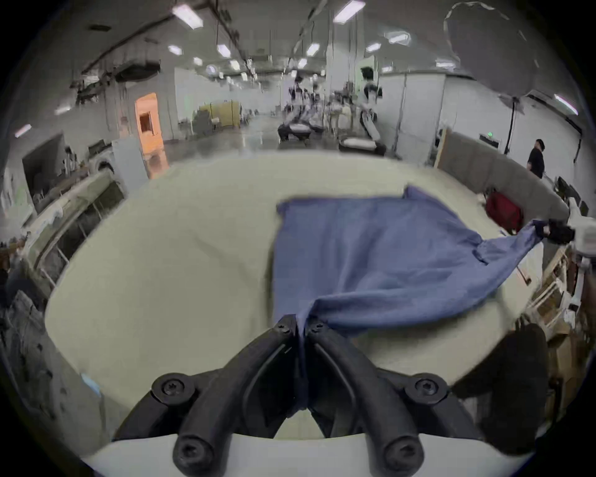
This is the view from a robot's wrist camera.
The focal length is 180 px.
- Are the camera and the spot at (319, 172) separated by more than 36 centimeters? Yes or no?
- yes
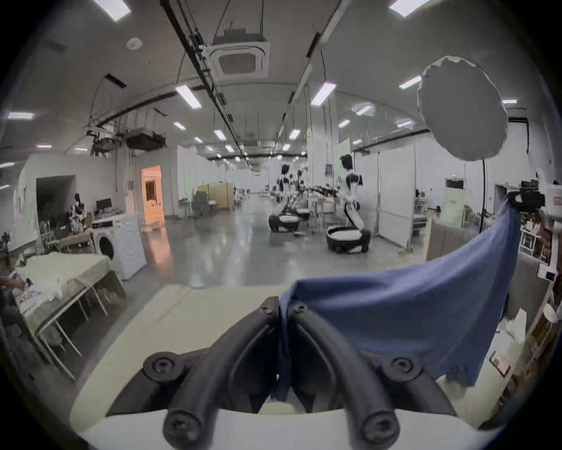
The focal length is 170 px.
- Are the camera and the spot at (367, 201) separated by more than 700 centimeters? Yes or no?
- no
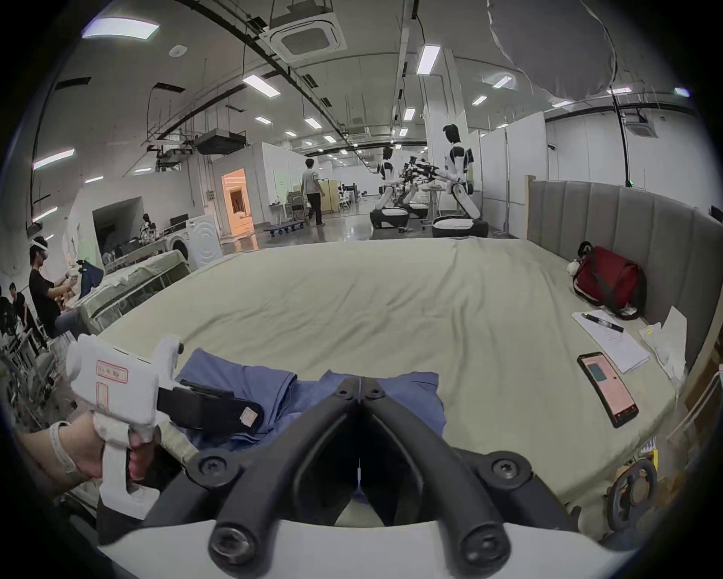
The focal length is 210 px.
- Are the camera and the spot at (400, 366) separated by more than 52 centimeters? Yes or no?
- no
